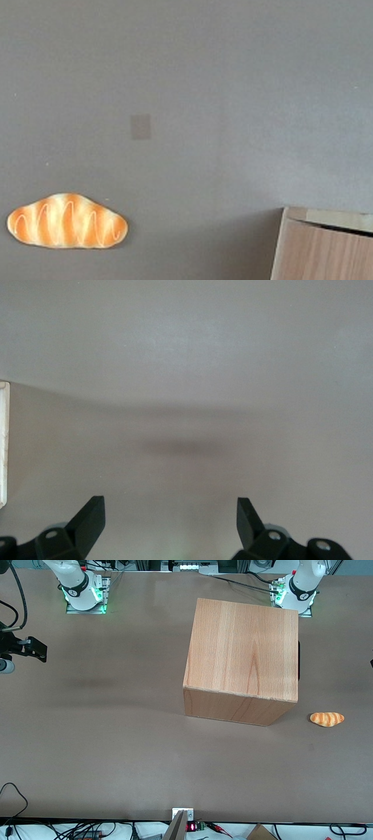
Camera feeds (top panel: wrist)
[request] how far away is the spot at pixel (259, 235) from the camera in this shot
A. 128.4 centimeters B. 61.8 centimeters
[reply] B
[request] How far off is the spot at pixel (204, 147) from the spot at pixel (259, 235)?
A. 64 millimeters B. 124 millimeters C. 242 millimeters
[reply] B
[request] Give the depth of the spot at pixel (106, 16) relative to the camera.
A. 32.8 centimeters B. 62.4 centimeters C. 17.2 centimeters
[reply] B
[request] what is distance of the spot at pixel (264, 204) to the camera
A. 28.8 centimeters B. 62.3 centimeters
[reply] B
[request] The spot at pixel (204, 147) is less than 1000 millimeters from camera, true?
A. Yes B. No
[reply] A
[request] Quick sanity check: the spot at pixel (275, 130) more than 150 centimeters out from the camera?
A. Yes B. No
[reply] B
